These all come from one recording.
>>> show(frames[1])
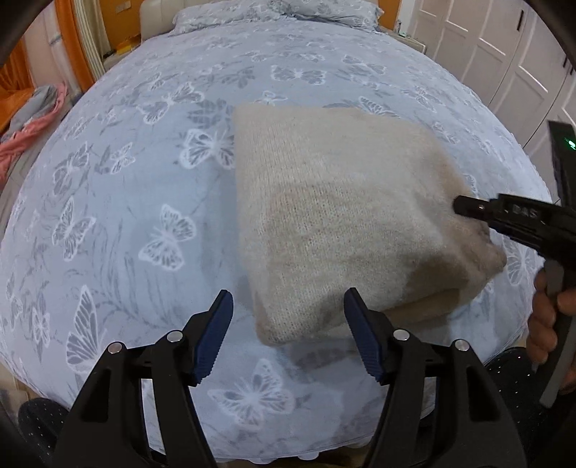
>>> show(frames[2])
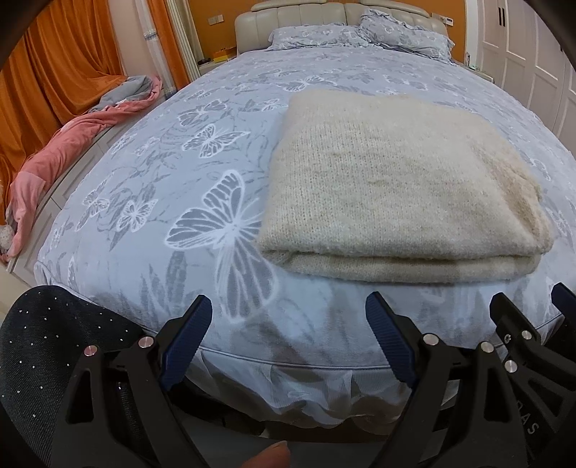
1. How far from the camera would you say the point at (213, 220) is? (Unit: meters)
around 0.199 metres
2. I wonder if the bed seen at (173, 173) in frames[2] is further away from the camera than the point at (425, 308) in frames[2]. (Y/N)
Y
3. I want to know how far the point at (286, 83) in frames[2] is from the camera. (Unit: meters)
around 0.449 metres
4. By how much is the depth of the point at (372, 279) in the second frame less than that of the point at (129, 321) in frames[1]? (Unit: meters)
0.024 metres
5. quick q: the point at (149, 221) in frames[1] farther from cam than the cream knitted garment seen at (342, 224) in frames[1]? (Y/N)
Y
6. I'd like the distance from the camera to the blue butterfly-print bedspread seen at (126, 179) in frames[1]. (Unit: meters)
around 0.237 metres
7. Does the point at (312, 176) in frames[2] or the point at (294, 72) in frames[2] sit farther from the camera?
the point at (294, 72) in frames[2]
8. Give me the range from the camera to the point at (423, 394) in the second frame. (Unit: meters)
around 0.041 metres
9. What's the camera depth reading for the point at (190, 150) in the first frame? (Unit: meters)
around 0.262 metres
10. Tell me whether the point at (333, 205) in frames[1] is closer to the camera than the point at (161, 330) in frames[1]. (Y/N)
Y
